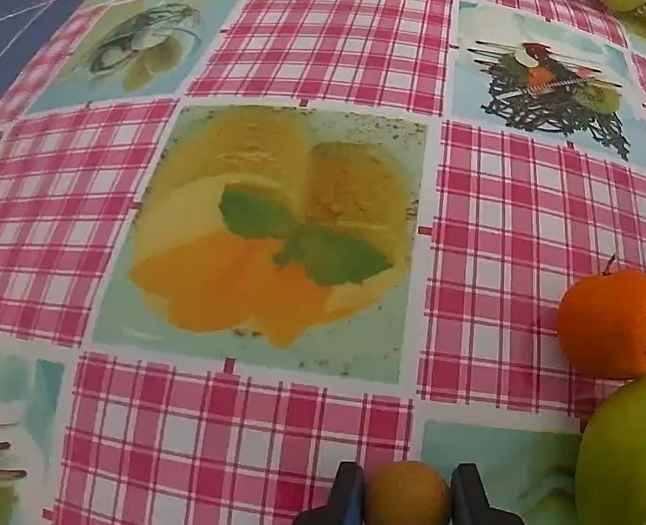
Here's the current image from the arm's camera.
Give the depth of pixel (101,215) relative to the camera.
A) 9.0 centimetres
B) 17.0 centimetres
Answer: B
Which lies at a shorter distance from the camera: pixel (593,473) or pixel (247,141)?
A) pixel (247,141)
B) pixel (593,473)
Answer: B
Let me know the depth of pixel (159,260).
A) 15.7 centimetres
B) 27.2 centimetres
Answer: A
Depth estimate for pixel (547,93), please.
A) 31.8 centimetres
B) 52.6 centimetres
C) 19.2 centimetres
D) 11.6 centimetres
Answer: C
